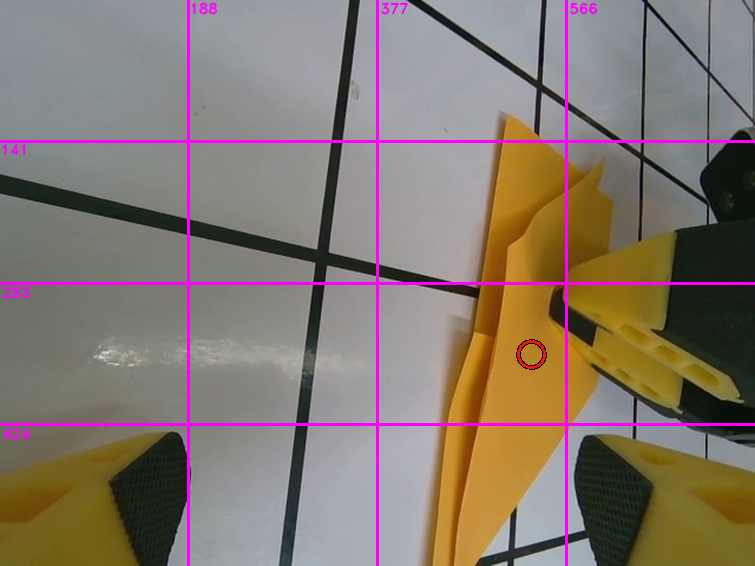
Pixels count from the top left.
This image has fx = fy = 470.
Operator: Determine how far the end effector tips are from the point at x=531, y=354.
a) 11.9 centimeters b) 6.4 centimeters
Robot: a
